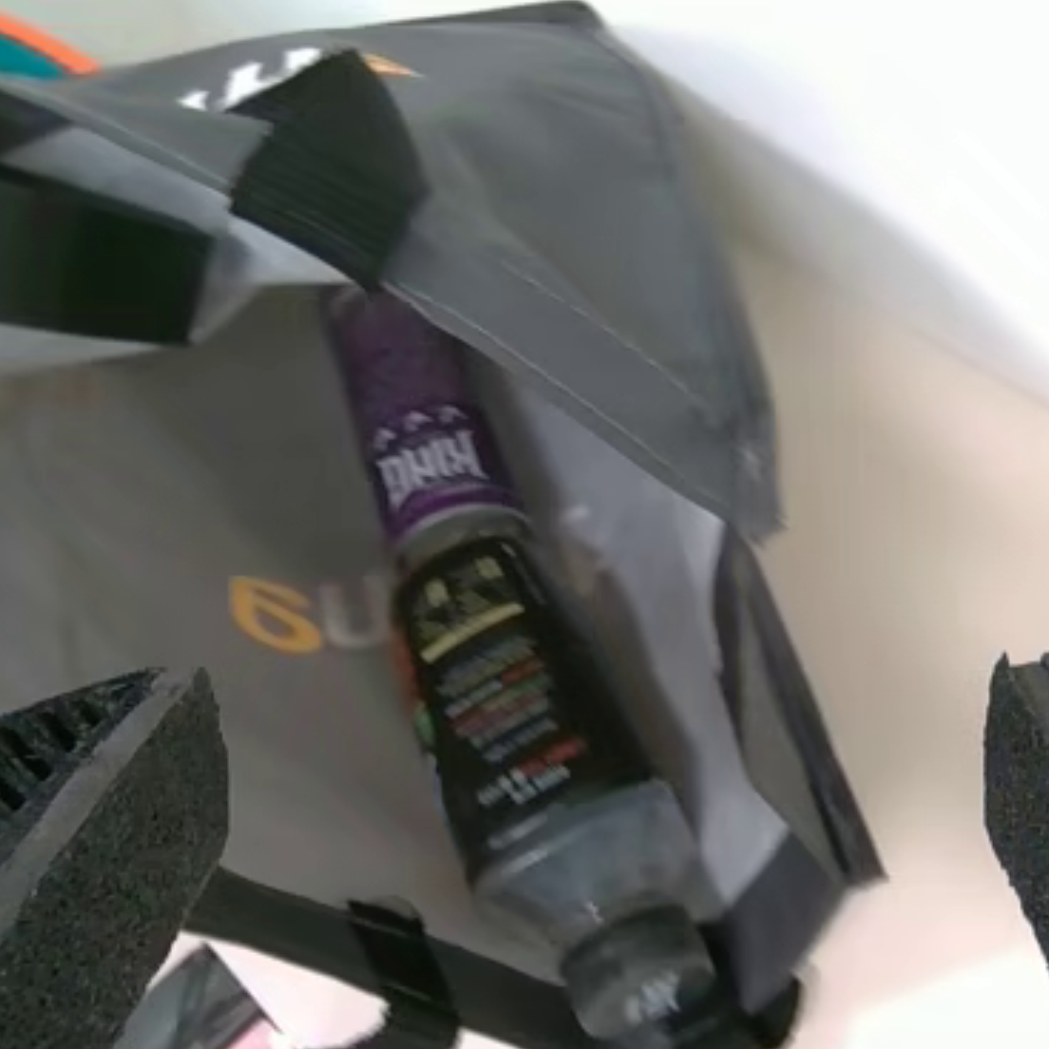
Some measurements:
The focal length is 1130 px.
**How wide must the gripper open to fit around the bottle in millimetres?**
58 millimetres

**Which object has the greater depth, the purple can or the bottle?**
the purple can

